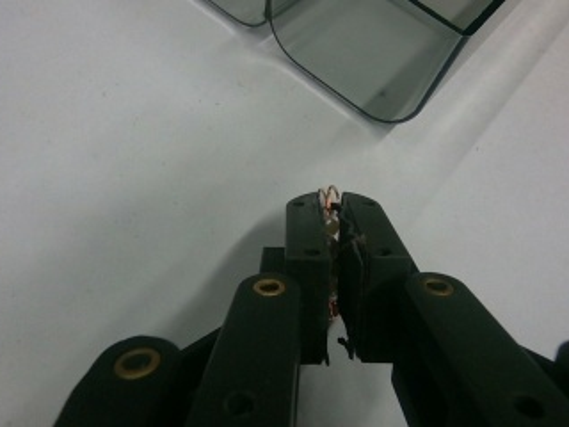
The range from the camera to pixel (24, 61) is 12.9 cm.
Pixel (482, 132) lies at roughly 13.7 cm from the camera.
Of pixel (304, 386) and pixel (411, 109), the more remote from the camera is pixel (411, 109).
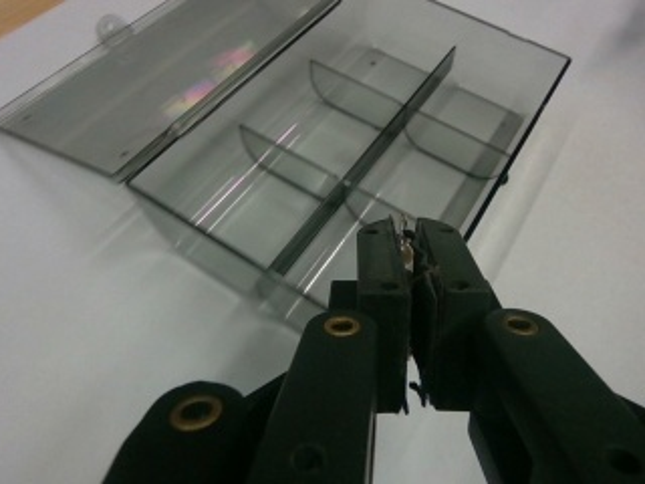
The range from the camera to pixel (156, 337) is 19.0 cm.
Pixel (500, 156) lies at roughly 20.6 cm from the camera.
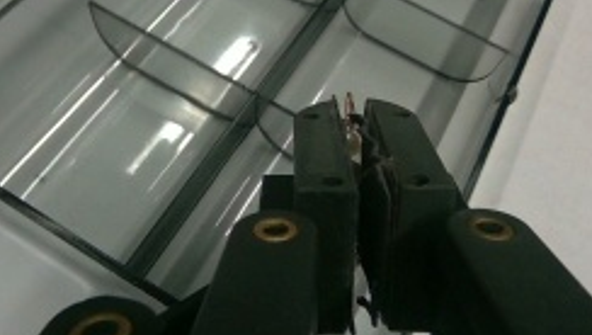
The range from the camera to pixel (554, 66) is 20.1 cm.
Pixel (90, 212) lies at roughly 15.5 cm from the camera.
